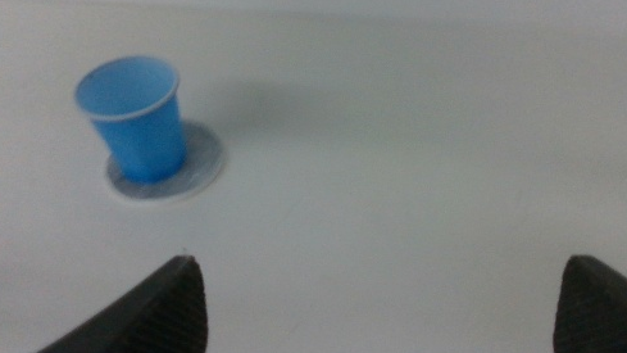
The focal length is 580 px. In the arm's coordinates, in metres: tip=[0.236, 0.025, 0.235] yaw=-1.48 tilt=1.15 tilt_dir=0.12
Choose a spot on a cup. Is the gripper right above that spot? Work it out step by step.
Cup: at (137, 117)
Where the gripper would land: below the image
Error right in the image ≈ -0.158 m
Error up in the image ≈ 0.225 m
Image right, in the arm's axes = (cos(yaw), sin(yaw)) = (cos(-1.48), sin(-1.48)) = (0.091, -0.996)
Image up, in the arm's axes = (-sin(yaw), cos(yaw)) = (0.996, 0.091)
Move = error right × image right + error up × image up = -0.158 × (0.091, -0.996) + 0.225 × (0.996, 0.091) = (0.210, 0.178) m
Target = tip + move = (0.236, 0.025) + (0.210, 0.178) = (0.446, 0.203) m
Distance to move = √(0.210² + 0.178²) = 0.275 m
Lined up (within 0.02 m)? 0.275 ≥ 0.02, so no
